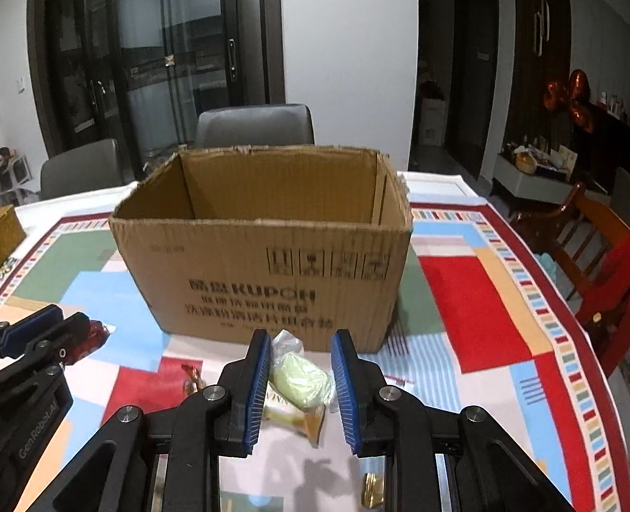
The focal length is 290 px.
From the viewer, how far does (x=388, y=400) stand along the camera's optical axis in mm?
72

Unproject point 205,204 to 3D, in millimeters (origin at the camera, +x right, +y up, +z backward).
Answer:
(-135, 65, -341)

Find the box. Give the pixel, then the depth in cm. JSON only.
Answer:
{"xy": [263, 265], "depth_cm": 20.0}

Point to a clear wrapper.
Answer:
(299, 381)

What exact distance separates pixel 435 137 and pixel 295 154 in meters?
3.48

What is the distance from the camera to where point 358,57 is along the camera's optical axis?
1.05 metres

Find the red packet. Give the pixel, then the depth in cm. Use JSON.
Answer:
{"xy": [95, 336], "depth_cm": 14.4}

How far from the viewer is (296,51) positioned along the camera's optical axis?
1.03 metres

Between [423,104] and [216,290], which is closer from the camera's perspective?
[216,290]

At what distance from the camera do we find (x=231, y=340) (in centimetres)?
27.6

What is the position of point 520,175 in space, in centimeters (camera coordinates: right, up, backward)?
(153.0, 59.9, -172.4)

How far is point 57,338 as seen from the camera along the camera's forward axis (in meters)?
0.10

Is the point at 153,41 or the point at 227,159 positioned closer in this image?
the point at 227,159

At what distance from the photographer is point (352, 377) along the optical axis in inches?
3.22

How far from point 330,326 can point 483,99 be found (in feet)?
9.64

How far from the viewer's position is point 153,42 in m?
1.02

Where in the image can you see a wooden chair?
(600, 255)

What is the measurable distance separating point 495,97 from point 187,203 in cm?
272.6

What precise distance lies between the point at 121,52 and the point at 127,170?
0.74 metres

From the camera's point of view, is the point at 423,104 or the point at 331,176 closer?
the point at 331,176

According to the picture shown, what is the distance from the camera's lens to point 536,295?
32.5cm
